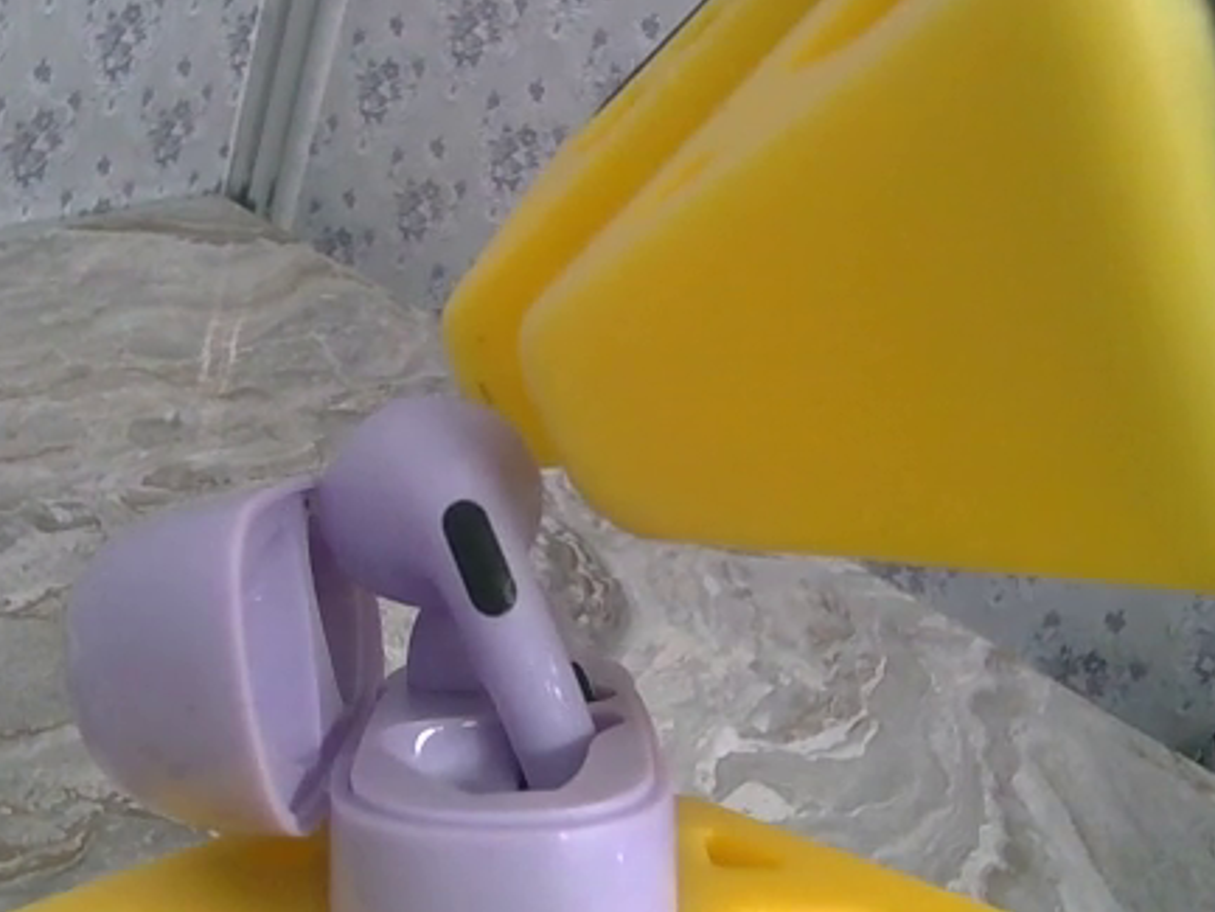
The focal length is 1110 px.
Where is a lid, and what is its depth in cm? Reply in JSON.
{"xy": [225, 652], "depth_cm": 5.9}
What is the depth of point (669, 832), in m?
0.062
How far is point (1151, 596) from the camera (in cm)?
62.6
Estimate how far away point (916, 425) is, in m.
0.056
